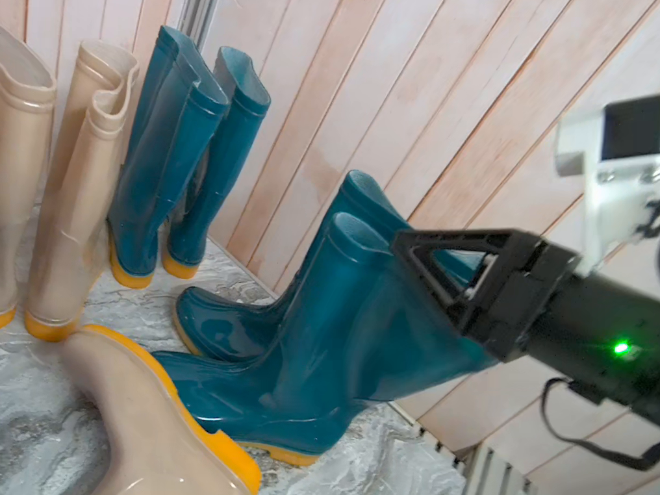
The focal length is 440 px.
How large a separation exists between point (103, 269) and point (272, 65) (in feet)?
1.277

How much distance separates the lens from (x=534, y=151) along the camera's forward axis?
621 millimetres

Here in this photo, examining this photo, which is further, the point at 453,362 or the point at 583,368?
the point at 453,362

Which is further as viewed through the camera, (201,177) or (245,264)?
(245,264)

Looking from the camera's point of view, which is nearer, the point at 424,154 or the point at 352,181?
the point at 352,181

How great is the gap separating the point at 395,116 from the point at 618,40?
0.724 ft

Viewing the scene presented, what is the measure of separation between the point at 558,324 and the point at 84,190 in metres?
0.336

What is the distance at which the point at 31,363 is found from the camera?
1.262ft

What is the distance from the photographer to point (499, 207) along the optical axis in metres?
0.648

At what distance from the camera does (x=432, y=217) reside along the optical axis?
680 millimetres

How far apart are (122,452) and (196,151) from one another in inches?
11.48

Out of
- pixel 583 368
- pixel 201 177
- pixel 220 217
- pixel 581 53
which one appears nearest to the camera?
pixel 583 368

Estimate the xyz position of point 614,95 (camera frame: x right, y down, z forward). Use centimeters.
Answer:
(28.1, -14.2, 58.4)

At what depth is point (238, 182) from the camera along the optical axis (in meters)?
0.774

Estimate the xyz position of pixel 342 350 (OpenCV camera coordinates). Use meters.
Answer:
(0.009, 0.090, 0.414)

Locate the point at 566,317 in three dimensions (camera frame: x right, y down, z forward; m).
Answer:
(0.126, 0.040, 0.288)

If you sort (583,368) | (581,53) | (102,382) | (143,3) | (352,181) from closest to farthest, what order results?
(583,368) → (102,382) → (352,181) → (581,53) → (143,3)

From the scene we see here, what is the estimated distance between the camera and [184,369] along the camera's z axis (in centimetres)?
43.1

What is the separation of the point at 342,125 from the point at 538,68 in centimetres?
22.9

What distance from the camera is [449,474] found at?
62.0 centimetres

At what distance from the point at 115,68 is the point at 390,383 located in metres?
0.355

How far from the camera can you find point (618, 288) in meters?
0.293

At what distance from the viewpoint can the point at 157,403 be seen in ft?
1.161
